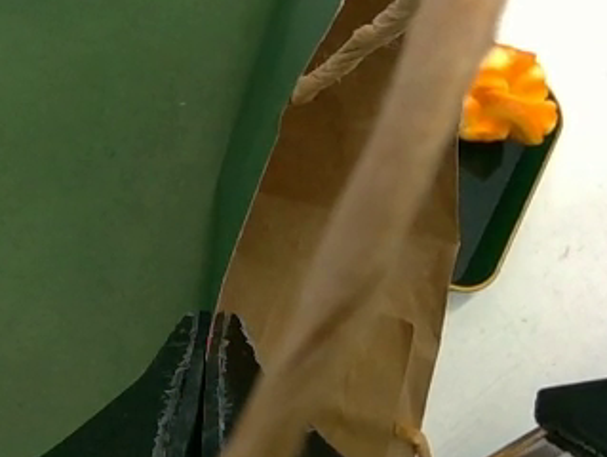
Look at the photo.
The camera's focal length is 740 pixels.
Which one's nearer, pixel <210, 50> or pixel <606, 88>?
pixel <210, 50>
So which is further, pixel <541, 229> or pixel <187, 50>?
pixel <541, 229>
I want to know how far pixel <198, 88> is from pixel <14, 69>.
5.3 cm
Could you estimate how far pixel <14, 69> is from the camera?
18.9 cm
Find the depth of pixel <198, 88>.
17.6 cm
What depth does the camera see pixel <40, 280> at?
17.5 cm
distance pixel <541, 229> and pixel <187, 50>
35.4 cm
